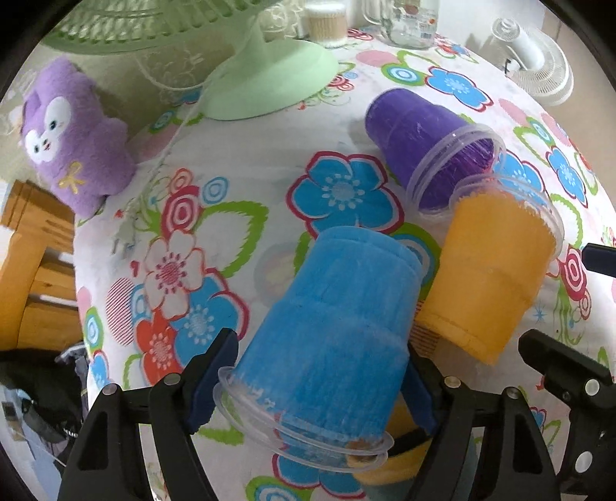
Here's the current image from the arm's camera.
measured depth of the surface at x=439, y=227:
0.15 metres
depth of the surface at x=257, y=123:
0.20 metres
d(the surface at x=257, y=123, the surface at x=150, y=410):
0.24 metres
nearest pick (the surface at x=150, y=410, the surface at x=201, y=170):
the surface at x=150, y=410
